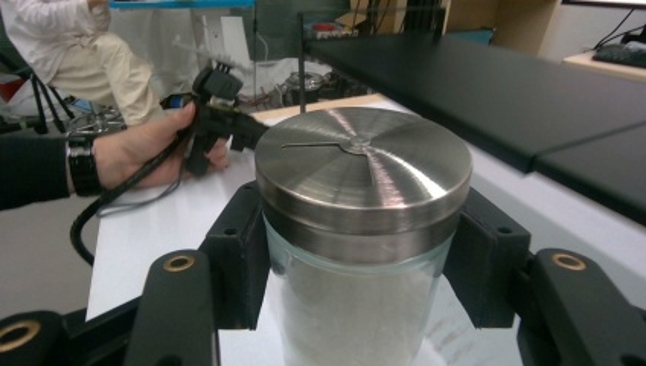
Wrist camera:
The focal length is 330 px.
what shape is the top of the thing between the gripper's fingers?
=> round, like a disc
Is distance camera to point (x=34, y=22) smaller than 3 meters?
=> yes
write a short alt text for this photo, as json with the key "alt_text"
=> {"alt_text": "a black gripper around a glass jar with a metal lid, with a person's hand holding a black device behind it"}
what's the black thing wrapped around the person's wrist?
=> a watch or wristband
